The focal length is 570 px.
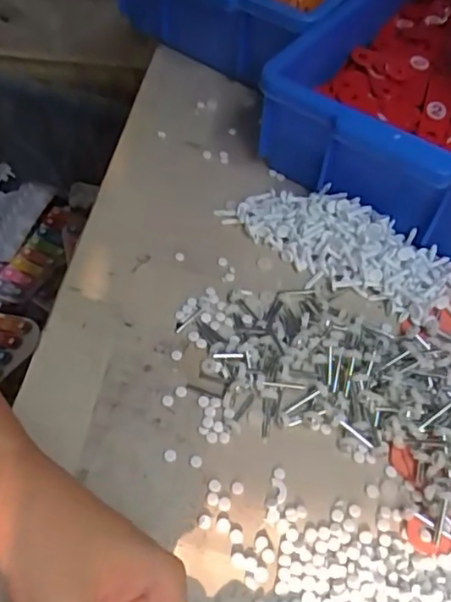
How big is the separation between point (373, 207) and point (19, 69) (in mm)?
810

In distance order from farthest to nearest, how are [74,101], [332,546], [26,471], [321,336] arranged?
[74,101] → [321,336] → [332,546] → [26,471]

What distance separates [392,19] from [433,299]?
309 mm

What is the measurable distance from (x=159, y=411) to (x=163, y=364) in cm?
3.5

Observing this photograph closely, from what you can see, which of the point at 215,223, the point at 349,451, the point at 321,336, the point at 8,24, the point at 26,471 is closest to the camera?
the point at 26,471

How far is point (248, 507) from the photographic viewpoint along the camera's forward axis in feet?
1.134

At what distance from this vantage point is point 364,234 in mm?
440

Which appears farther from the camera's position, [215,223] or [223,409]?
[215,223]

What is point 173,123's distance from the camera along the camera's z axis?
52.8 cm

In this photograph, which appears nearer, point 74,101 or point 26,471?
point 26,471

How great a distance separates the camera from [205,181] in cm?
49.5

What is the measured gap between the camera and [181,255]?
449mm

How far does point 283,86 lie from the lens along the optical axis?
42.3cm

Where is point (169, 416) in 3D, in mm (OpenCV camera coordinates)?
(-37, 76, 376)

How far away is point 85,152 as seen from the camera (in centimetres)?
100.2

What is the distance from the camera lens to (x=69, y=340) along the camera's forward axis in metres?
0.403

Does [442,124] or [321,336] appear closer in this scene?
[321,336]

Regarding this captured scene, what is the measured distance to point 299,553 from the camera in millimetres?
332

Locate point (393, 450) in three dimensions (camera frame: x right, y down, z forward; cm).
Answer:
(10.8, 9.6, 36.7)

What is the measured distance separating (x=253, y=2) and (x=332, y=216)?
0.193m

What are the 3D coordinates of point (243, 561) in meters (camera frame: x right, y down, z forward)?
(0.010, 0.149, 0.327)

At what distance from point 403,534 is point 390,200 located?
9.40 inches

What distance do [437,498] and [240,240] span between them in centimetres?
23.5
